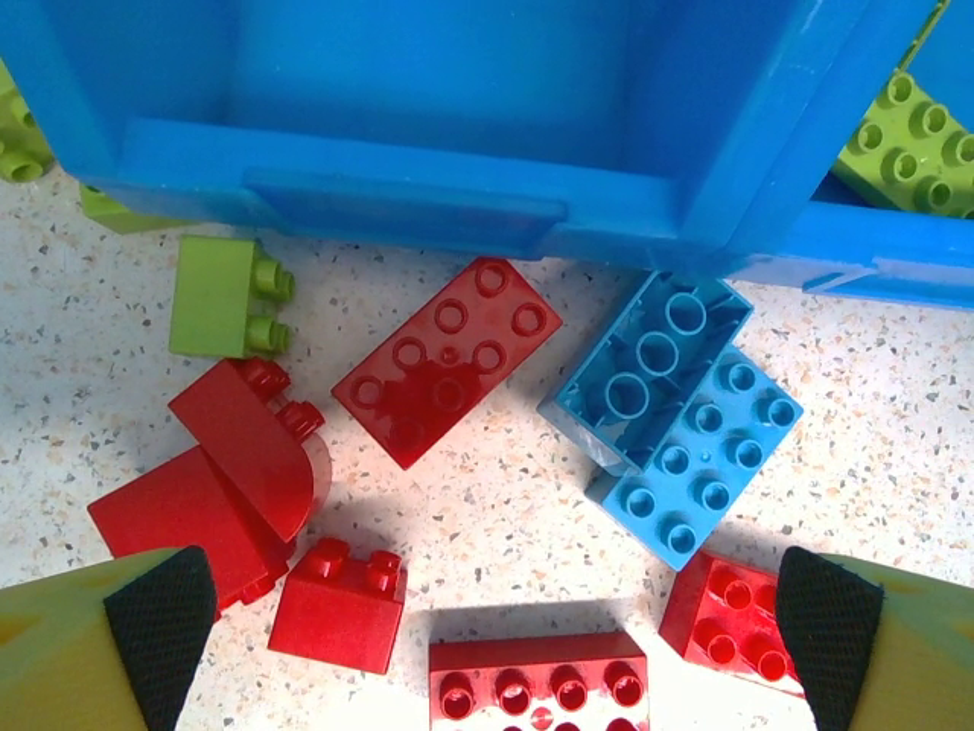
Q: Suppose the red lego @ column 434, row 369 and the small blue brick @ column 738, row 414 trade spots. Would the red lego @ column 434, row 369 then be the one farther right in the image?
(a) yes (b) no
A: a
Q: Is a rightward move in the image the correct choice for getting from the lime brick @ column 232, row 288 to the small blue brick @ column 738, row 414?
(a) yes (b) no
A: a
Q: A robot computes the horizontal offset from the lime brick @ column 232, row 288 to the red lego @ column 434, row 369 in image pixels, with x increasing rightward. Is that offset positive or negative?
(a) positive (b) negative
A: a
